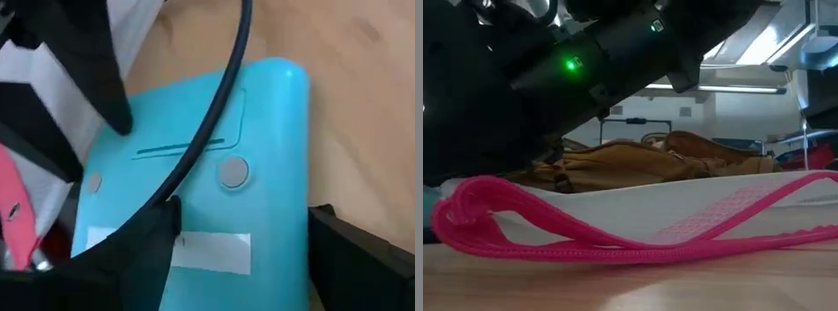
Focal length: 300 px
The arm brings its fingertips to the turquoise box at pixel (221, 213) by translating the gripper 0.5 cm to the left, 0.9 cm up and 1.1 cm back.
